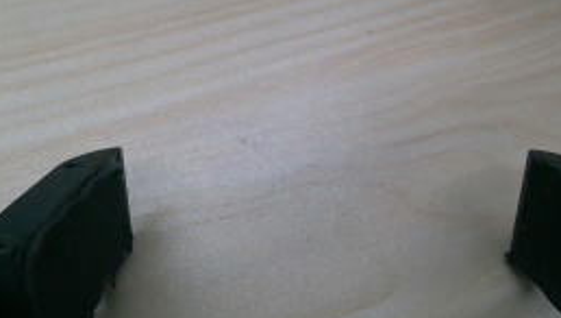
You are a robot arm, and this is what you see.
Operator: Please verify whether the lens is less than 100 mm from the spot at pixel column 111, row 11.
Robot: no
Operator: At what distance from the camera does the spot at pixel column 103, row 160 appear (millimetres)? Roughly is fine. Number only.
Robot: 85
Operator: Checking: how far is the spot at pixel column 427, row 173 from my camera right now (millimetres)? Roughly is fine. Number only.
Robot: 111
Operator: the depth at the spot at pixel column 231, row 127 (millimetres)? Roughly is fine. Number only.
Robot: 117
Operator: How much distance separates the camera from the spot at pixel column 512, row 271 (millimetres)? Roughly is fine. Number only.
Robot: 101
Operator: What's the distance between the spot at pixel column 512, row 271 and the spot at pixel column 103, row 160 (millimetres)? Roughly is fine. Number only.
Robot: 86
